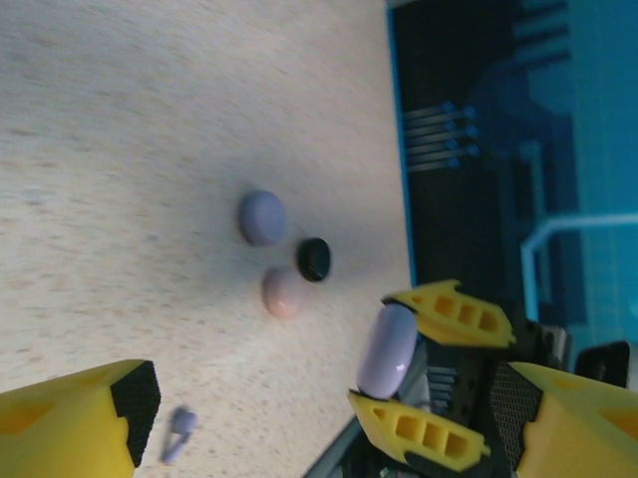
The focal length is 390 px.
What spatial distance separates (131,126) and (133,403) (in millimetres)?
213

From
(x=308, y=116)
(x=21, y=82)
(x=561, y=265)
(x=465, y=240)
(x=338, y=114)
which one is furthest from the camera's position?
(x=465, y=240)

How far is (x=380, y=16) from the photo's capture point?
28.12 inches

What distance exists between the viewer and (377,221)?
0.625m

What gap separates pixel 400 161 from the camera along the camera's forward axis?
2.485ft

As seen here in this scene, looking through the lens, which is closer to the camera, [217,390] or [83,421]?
[83,421]

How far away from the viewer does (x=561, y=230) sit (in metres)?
0.694

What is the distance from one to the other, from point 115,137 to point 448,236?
67.7 cm

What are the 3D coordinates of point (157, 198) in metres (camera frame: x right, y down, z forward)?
(-0.110, -0.027, 0.263)

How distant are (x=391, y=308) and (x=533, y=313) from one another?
2.126 feet

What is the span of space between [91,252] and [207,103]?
0.154 meters

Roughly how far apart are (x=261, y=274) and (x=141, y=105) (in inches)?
6.73

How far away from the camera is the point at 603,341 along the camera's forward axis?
0.676 metres

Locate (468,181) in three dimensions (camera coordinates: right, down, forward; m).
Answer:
(0.294, -0.112, 0.764)

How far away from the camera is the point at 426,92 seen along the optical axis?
2.587ft

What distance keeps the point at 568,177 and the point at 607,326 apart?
0.269m

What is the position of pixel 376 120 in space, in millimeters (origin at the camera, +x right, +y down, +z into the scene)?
(97, -198, 653)

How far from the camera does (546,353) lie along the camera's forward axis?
0.203 meters

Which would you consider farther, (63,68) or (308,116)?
(308,116)

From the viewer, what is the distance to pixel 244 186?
13.54 inches

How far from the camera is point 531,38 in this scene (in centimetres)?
69.1

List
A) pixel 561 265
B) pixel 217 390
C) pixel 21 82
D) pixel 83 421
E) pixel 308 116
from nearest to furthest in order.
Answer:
pixel 83 421 → pixel 21 82 → pixel 217 390 → pixel 308 116 → pixel 561 265

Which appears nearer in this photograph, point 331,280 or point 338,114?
point 331,280
